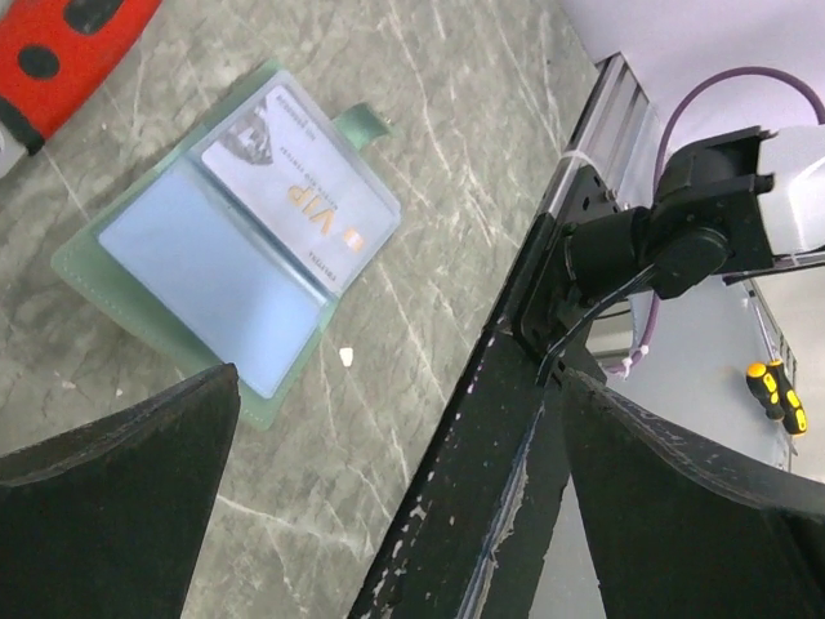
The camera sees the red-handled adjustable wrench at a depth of 201 millimeters.
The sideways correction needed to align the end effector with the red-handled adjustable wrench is 135 millimeters to the left.
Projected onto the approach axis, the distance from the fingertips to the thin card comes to 134 millimeters.
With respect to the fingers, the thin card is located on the left.
